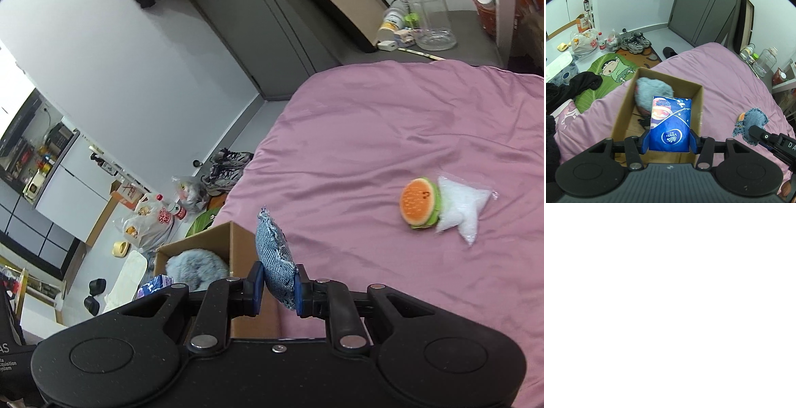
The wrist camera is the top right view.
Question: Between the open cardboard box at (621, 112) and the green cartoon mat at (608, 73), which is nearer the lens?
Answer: the open cardboard box

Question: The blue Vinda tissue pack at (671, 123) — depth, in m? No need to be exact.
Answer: 0.13m

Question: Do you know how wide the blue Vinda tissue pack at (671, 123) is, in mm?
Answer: 46mm

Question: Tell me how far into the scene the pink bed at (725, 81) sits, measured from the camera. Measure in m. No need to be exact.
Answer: 0.40m

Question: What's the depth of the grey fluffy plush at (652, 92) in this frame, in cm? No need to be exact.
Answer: 22cm

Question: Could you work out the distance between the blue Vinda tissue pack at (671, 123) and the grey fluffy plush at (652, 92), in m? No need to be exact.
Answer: 0.11m

